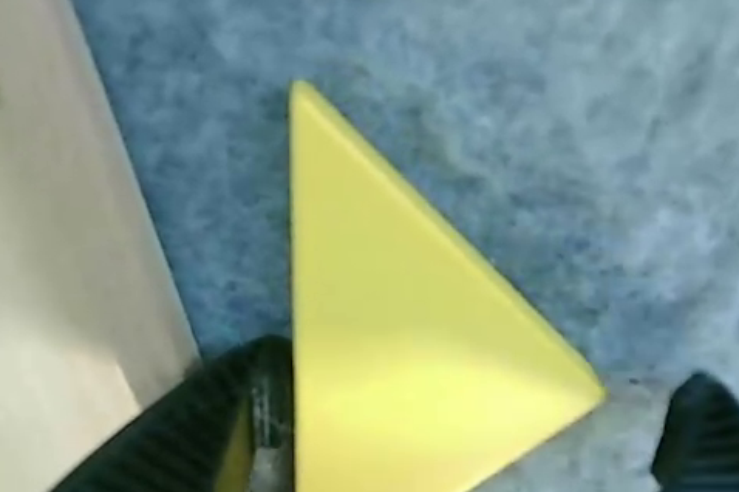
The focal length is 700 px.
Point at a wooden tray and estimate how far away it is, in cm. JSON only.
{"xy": [2, 322], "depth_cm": 11.4}
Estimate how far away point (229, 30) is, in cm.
9.4
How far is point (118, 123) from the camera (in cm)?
10.1
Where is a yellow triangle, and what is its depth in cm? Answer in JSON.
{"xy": [435, 379], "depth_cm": 11.0}
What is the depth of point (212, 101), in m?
0.10
